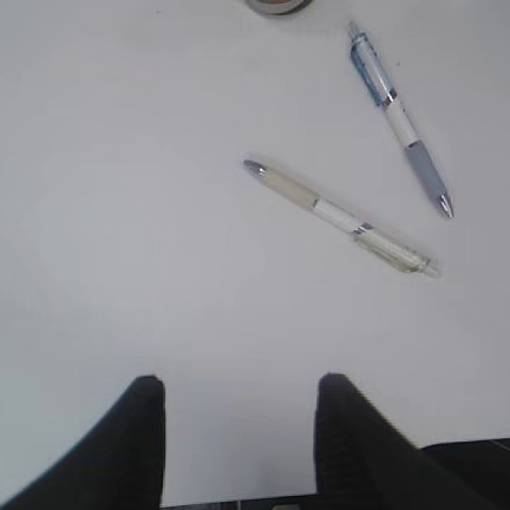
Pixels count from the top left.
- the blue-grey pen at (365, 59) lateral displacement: Right: 8.6 centimetres
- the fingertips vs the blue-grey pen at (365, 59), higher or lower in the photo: Lower
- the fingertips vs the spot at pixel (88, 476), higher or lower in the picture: Higher
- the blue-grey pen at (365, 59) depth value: 39.0 centimetres
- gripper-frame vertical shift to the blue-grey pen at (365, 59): Up: 6.1 centimetres
